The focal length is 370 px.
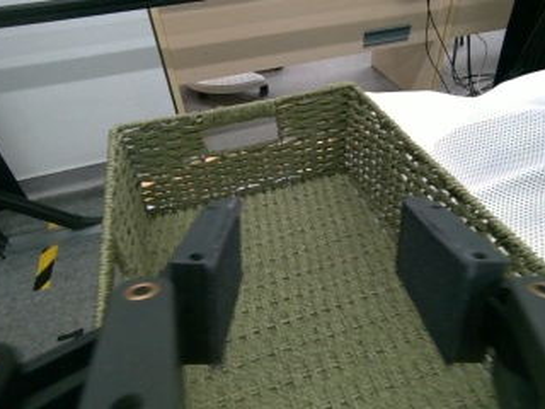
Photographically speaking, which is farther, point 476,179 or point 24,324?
point 24,324

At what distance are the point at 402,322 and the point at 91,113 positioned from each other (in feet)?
4.56

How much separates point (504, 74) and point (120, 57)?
147.2cm

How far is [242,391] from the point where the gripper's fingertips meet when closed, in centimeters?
21.8

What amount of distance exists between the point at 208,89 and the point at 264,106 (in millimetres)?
1653

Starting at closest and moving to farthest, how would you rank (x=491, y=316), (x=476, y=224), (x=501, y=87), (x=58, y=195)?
(x=491, y=316), (x=476, y=224), (x=501, y=87), (x=58, y=195)

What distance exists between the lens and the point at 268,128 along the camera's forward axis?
175.0cm

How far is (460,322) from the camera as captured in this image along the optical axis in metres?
0.07

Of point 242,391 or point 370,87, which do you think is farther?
point 370,87

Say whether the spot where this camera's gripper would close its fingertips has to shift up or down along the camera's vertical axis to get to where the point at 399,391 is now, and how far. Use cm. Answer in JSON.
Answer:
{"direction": "down", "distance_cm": 13.1}

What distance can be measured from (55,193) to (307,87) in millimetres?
1328

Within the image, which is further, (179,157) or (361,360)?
(179,157)

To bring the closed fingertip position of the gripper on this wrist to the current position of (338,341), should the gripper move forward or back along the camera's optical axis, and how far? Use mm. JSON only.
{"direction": "forward", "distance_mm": 190}

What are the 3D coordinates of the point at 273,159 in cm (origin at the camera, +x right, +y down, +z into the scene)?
(0.1, -5.3, 43.3)

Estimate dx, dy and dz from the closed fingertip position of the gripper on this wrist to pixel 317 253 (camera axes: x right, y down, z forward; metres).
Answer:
(0.033, 0.042, 0.260)

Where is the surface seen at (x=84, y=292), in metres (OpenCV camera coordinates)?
(-0.564, 0.263, 1.122)

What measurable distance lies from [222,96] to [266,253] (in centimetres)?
174.2

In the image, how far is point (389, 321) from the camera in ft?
1.02

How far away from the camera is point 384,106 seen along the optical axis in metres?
0.49

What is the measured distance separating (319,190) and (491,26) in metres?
1.72

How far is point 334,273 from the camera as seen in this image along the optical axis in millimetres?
353

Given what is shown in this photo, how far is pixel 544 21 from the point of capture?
50.74 inches

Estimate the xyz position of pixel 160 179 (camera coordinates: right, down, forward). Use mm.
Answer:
(-122, -27, 410)

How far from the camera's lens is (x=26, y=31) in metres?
1.16

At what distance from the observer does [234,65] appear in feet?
4.82

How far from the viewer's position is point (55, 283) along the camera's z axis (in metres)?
1.15

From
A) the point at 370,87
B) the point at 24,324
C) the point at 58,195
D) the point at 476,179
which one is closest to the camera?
the point at 476,179
